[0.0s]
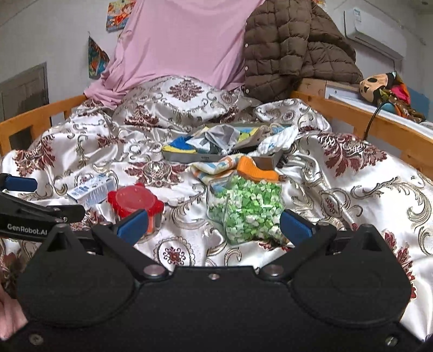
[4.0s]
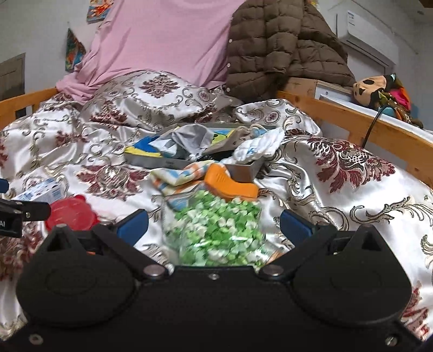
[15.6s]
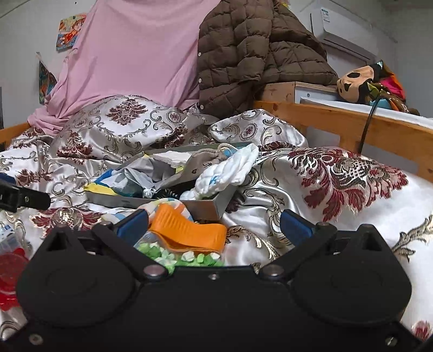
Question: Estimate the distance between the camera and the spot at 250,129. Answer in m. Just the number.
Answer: 0.506

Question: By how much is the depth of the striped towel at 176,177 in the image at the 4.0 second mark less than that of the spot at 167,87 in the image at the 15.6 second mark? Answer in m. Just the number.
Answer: 0.728

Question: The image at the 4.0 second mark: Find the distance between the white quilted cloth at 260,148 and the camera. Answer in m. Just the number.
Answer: 0.326

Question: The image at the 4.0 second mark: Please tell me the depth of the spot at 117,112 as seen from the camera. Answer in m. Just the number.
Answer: 0.643

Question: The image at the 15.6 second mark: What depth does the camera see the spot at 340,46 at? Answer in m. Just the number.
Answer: 1.192

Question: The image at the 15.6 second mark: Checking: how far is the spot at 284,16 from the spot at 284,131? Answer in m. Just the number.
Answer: 0.636

